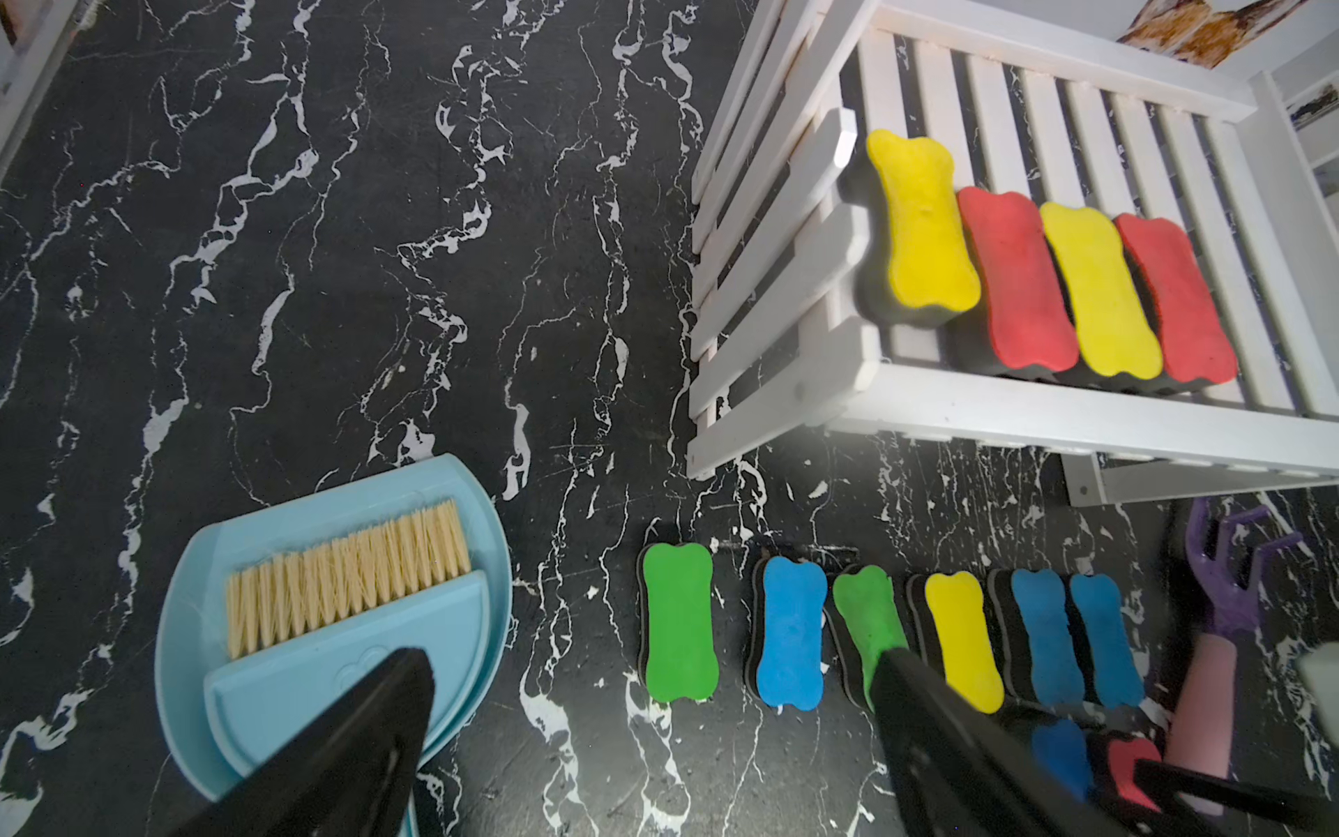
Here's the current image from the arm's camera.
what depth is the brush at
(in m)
0.226
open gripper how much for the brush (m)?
0.037
